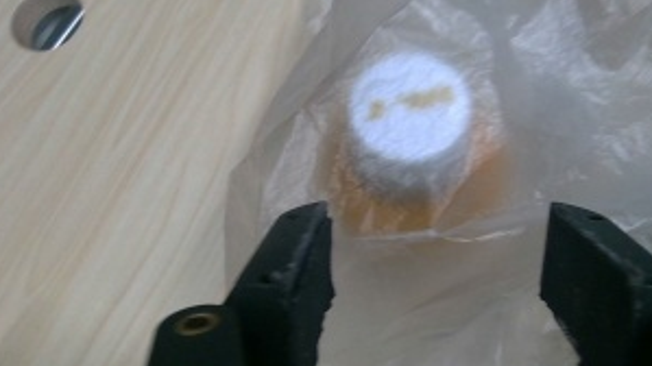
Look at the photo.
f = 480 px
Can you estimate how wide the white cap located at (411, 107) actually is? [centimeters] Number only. 2.9
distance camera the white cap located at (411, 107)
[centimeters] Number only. 11.4
